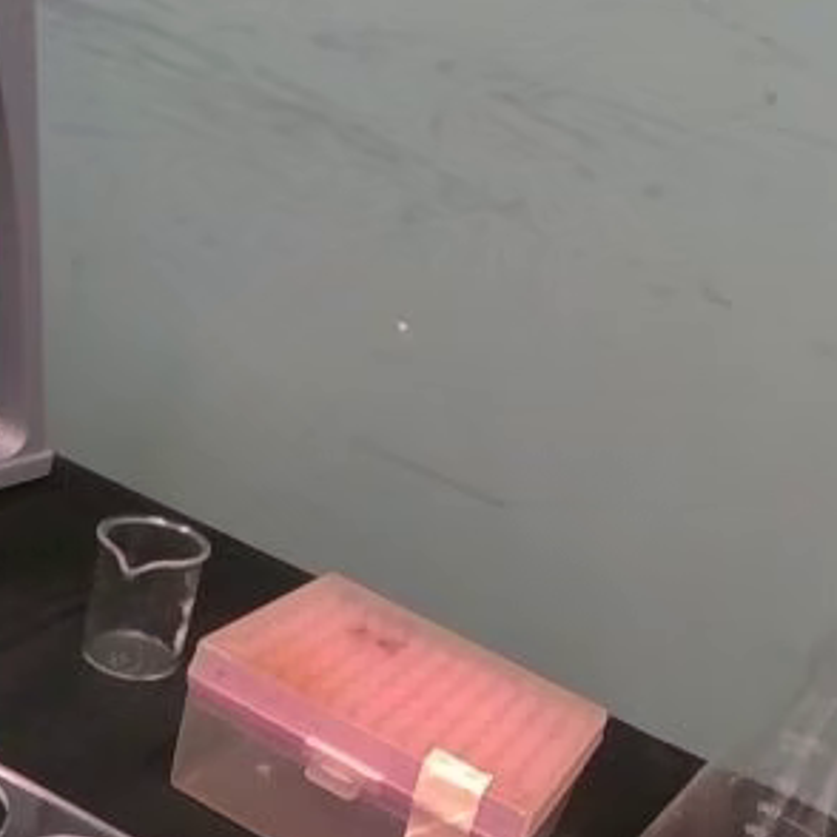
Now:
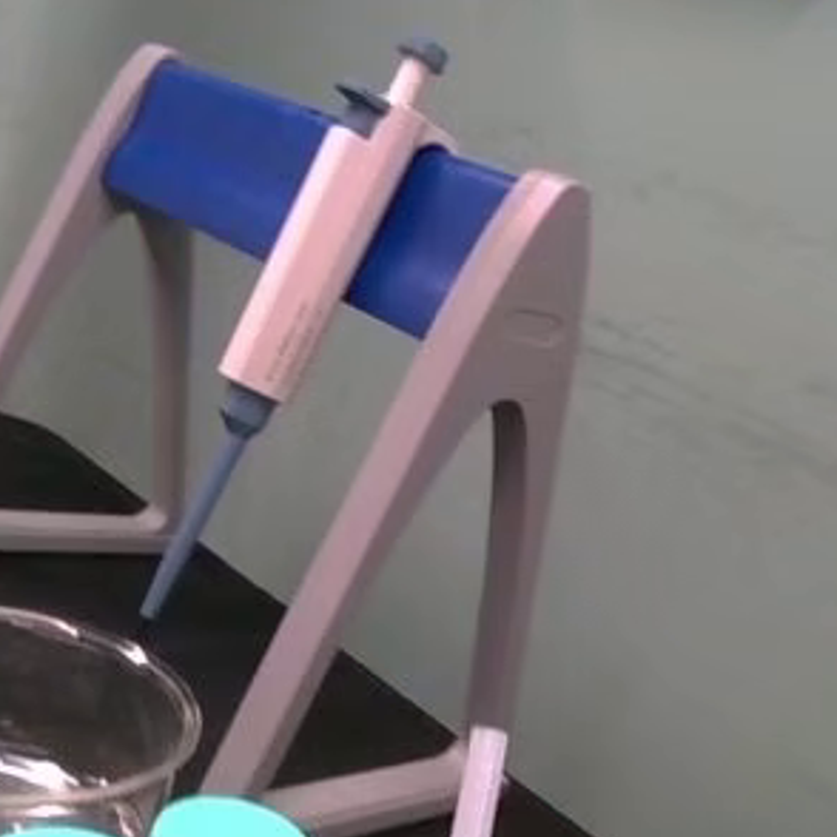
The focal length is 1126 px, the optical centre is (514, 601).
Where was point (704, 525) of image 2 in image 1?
[236, 200]
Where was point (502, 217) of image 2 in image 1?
out of view
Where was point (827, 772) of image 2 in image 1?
[386, 435]
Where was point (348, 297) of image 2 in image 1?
out of view
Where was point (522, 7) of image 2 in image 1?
out of view
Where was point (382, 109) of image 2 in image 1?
out of view
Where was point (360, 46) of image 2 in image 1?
out of view
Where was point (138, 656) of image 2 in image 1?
out of view
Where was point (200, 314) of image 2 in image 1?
out of view
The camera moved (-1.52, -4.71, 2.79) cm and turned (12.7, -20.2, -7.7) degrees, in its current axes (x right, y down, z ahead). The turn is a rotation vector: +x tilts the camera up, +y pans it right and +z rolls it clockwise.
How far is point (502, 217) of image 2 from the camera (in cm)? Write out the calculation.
Match in image 1: out of view, so can't triangulate
Depth ≈ 39.1 cm
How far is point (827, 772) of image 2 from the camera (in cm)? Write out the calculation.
Match in image 1: (386, 435)
Lens distortion: small
Without the rotation = (386, 435) rotated by (-12.7, 20.2, 7.7) degrees = (796, 698)
Disparity in y = 698 − 772 = -74 px
Pixels from centre = 698 − 601 = 97 px
Depth = (focal length × move down − pixels from centre × move ahead) ÷ disparity = (1126 × (-4.71) − 97 × 2.79) ÷ (-74) = (-5303.46 − 270.63) ÷ (-74) = -5574.09 ÷ (-74) = 75.3 cm
